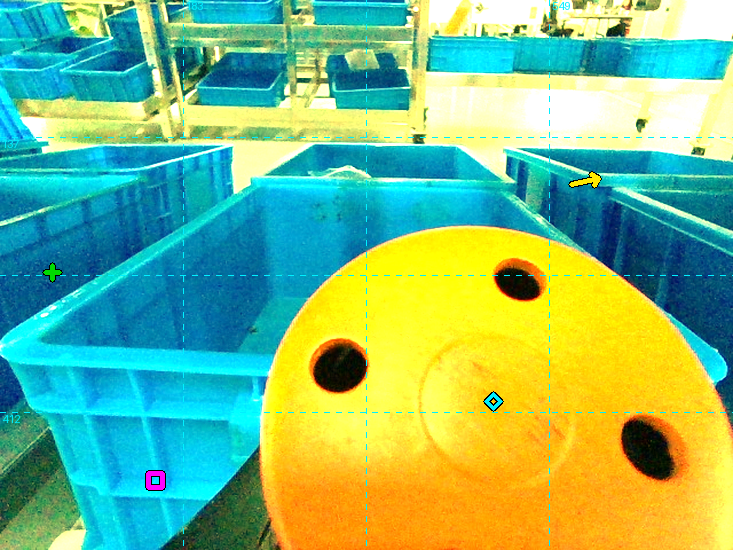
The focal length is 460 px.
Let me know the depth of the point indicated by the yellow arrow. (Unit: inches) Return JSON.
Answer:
{"estimate_in": 23.6}
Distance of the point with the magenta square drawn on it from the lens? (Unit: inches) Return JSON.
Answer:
{"estimate_in": 8.9}
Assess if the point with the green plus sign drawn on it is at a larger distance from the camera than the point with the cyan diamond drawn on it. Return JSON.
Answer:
{"estimate": true}
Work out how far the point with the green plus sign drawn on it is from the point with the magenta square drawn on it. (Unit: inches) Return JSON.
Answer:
{"estimate_in": 12.5}
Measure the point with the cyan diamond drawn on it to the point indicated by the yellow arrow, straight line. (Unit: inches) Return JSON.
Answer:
{"estimate_in": 24.4}
